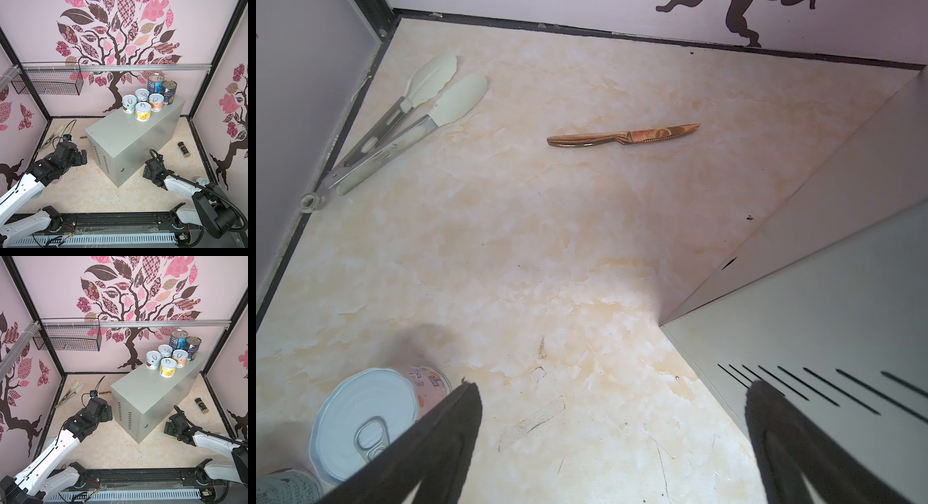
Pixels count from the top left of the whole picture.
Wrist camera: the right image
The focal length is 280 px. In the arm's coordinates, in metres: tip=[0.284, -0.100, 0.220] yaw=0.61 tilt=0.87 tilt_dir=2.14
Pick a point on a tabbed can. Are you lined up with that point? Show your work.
Tabbed can: at (364, 419)
Spot straight below the gripper: (599, 380)
Error right in the image ≈ -0.181 m
Error up in the image ≈ -0.021 m
Image right, in the arm's axes = (cos(yaw), sin(yaw)) = (cos(0.61), sin(0.61)) = (0.820, 0.573)
Image up, in the arm's axes = (-sin(yaw), cos(yaw)) = (-0.573, 0.820)
Move = error right × image right + error up × image up = -0.181 × (0.820, 0.573) + (-0.021) × (-0.573, 0.820) = (-0.136, -0.121) m
Target = tip + move = (0.284, -0.100) + (-0.136, -0.121) = (0.148, -0.221) m
Distance to move = √((-0.136)² + (-0.121)²) = 0.182 m
Lined up (within 0.02 m)? 0.182 ≥ 0.02, so no
